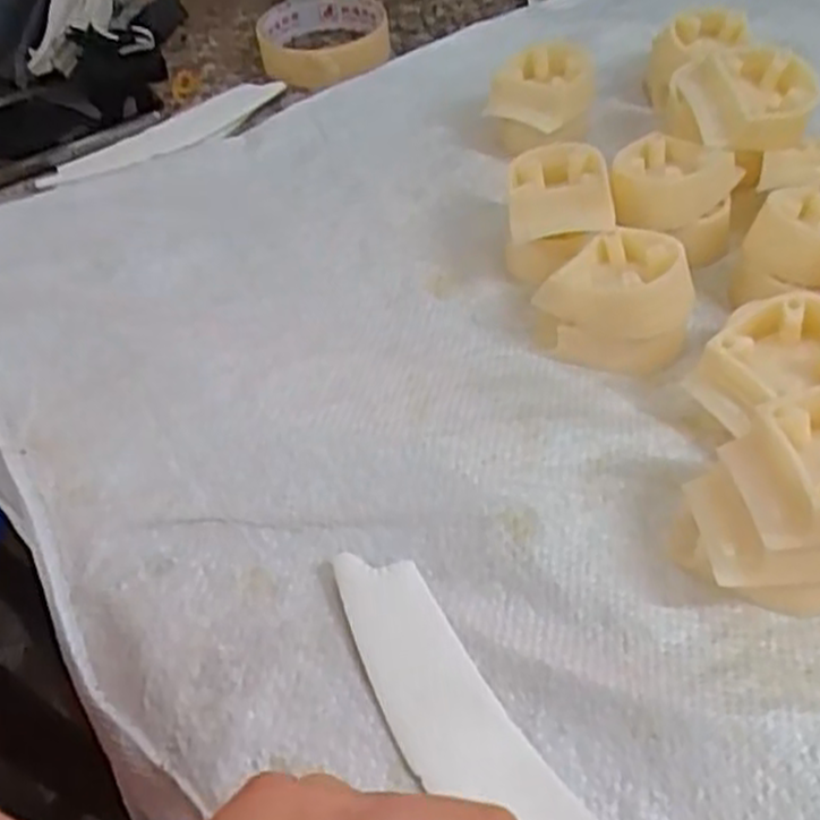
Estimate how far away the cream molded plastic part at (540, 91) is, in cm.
49.3
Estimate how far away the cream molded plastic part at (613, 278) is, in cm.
38.2
